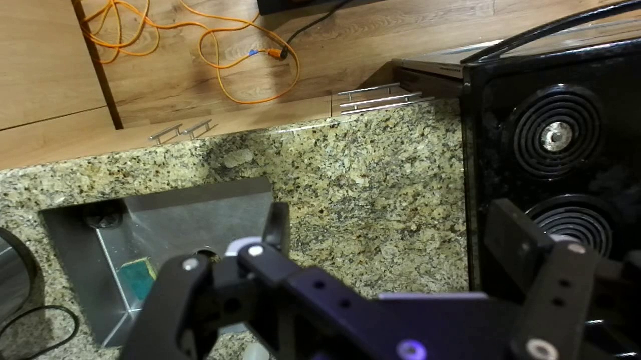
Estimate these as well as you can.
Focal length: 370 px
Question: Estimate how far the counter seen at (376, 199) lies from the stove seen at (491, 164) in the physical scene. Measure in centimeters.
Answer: Just about 23.3 cm.

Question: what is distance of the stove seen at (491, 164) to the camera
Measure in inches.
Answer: 27.2 in from the camera.

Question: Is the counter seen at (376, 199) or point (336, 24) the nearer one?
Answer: the counter seen at (376, 199)

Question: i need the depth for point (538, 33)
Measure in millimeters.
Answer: It's roughly 671 mm from the lens.

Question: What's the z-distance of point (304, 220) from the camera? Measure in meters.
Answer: About 0.804 m from the camera.

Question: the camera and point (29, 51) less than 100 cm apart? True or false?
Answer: false

